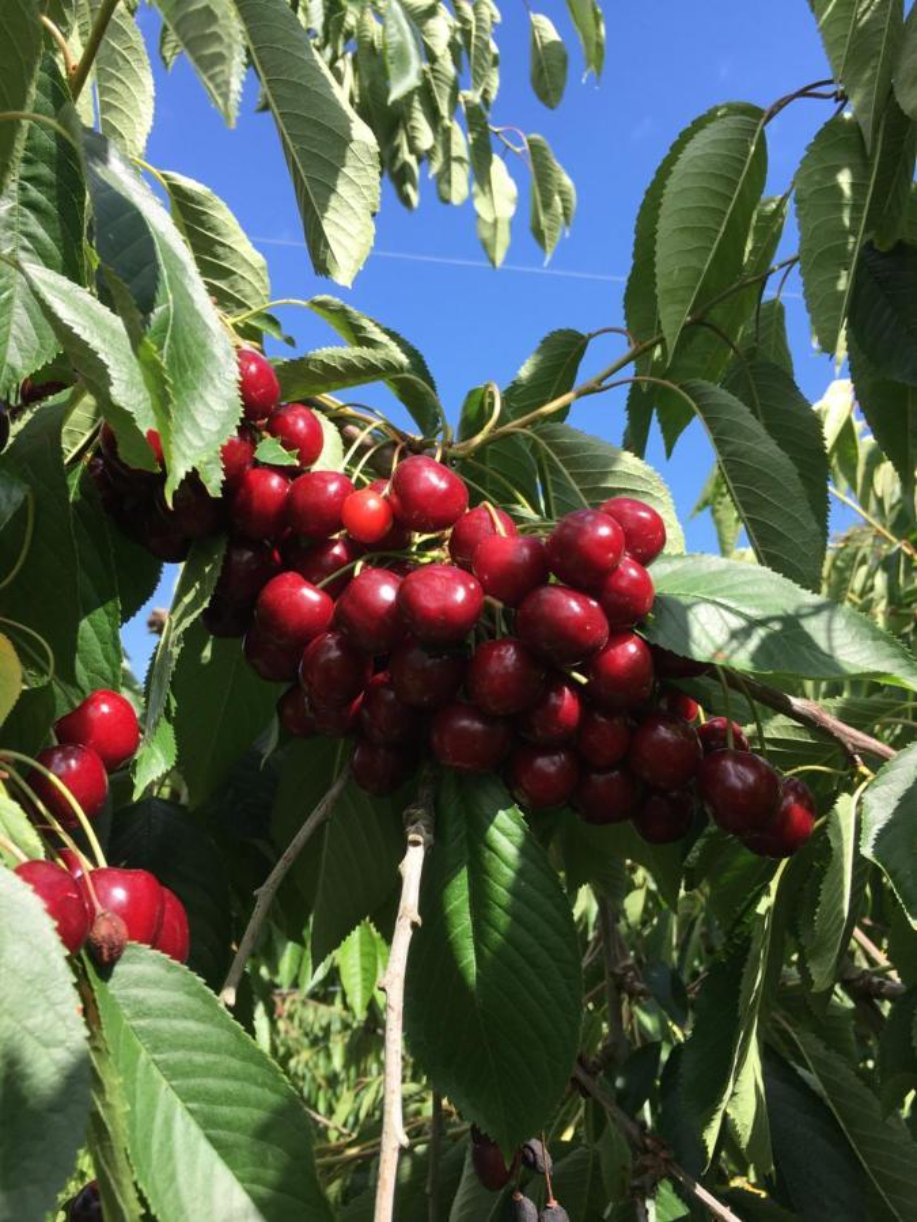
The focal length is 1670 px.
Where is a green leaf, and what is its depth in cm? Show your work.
Position in the image: (492, 966)
Edge pixels: (476, 778), (508, 1148)
Apparent size = √((508 − 476)² + (1148 − 778)²) = 371 px
Real size ≈ 12.0 cm
Depth = focal length × real size ÷ apparent size = 1670 × 12.0 ÷ 371 = 54.0 cm
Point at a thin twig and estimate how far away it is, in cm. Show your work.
Position in the image: (275, 884)
Edge pixels: (220, 998), (348, 765)
Apparent size = √((348 − 220)² + (998 − 765)²) = 266 px
Real size ≈ 8.0 cm
Depth = focal length × real size ÷ apparent size = 1670 × 8.0 ÷ 266 = 50.2 cm
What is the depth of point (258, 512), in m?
0.582
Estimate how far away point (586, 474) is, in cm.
66.7
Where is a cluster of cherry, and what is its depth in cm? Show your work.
Position in the image: (71, 873)
Edge pixels: (74, 710), (117, 957)
Apparent size = √((117 − 74)² + (957 − 710)²) = 251 px
Real size ≈ 7.3 cm
Depth = focal length × real size ÷ apparent size = 1670 × 7.3 ÷ 251 = 48.6 cm
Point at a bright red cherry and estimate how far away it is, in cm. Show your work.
Position in the image: (59, 900)
Edge pixels: (34, 861), (83, 941)
Apparent size = √((83 − 34)² + (941 − 861)²) = 94 px
Real size ≈ 2.5 cm
Depth = focal length × real size ÷ apparent size = 1670 × 2.5 ÷ 94 = 44.4 cm
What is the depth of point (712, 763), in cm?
56.4
